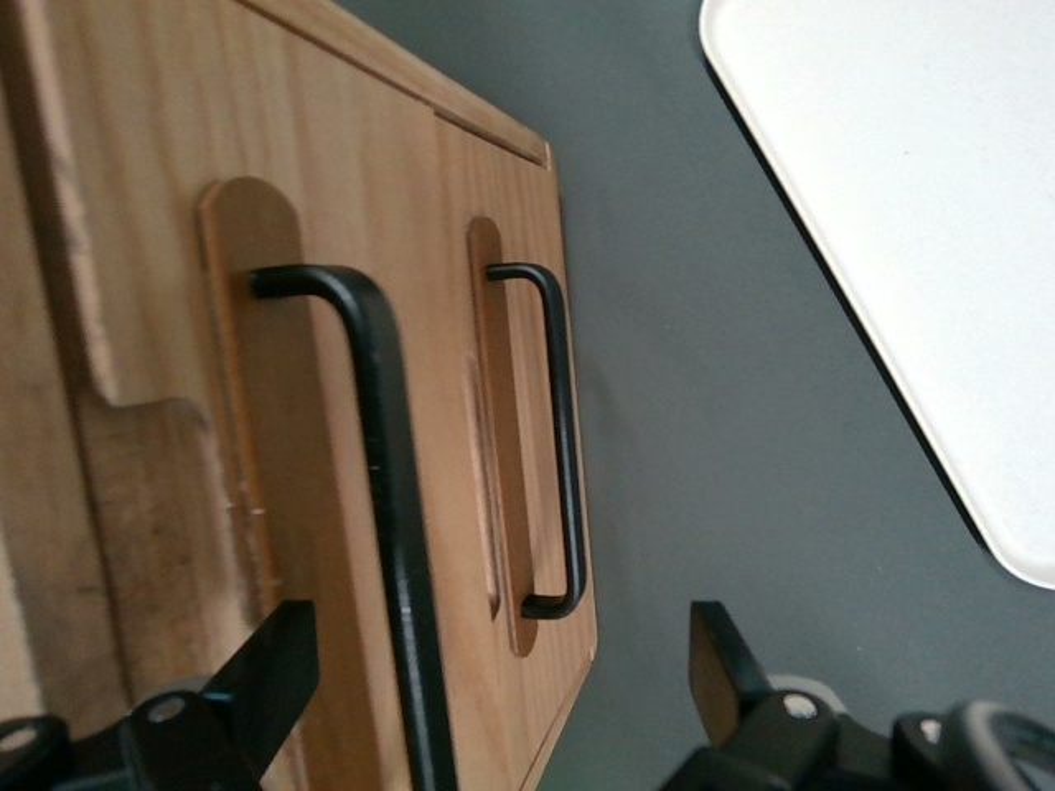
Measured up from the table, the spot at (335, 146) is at 9.4 inches.
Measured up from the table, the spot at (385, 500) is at 11.2 inches.
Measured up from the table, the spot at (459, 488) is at 7.2 inches.
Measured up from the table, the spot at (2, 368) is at 13.1 inches.
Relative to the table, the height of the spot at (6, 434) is 13.2 inches.
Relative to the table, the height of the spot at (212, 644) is 12.1 inches.
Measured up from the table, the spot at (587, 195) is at 0.0 inches.
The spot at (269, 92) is 10.4 inches above the table.
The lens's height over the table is 15.7 inches.
